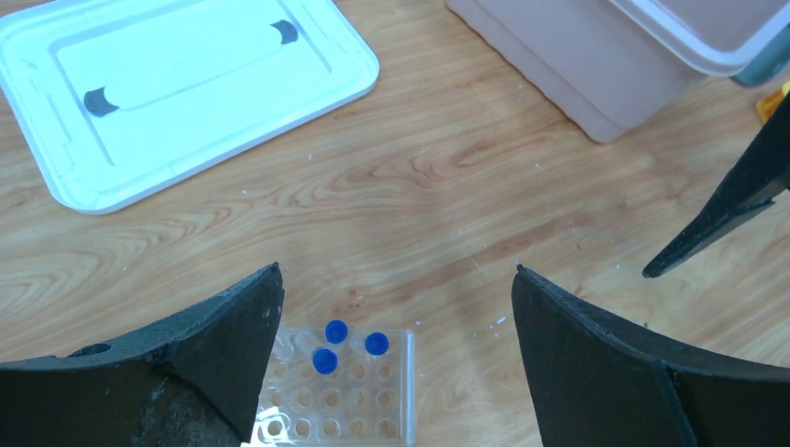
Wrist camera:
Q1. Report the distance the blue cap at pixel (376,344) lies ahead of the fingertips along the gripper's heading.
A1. 13 mm

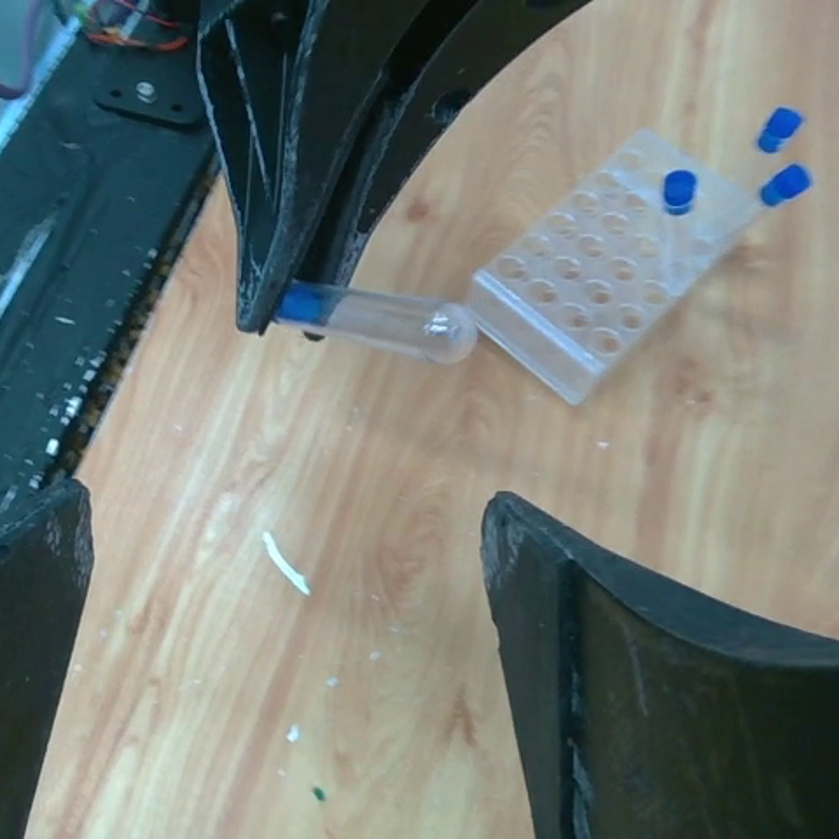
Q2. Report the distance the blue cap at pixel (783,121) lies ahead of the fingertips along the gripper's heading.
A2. 225 mm

